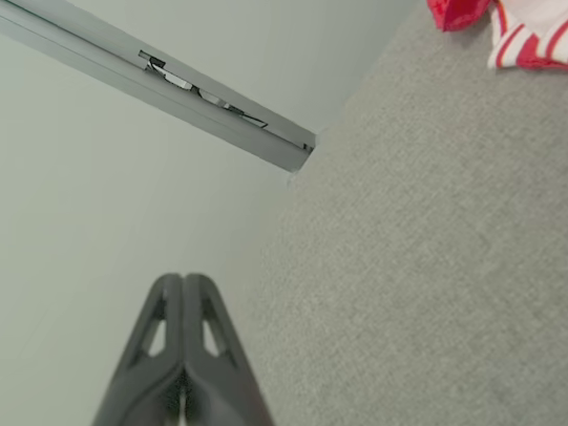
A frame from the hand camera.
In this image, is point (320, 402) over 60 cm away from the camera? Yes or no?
No.
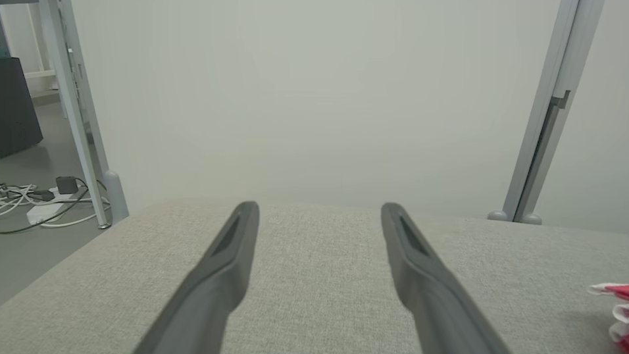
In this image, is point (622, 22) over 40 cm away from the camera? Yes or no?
Yes.
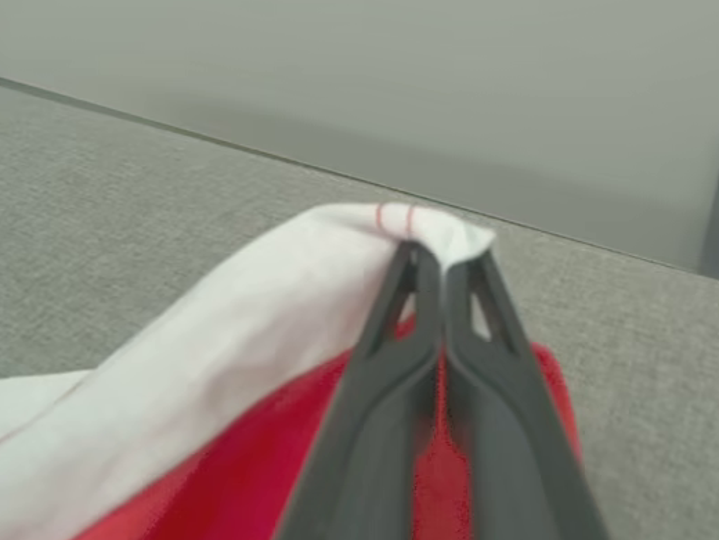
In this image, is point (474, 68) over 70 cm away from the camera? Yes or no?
No.
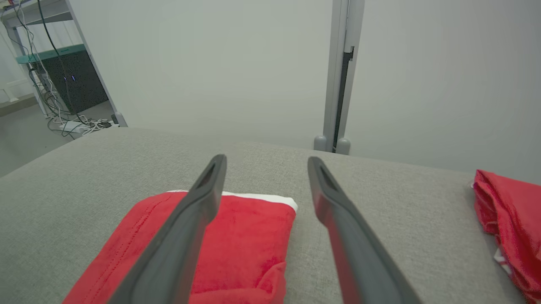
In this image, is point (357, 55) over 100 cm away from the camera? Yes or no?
No.
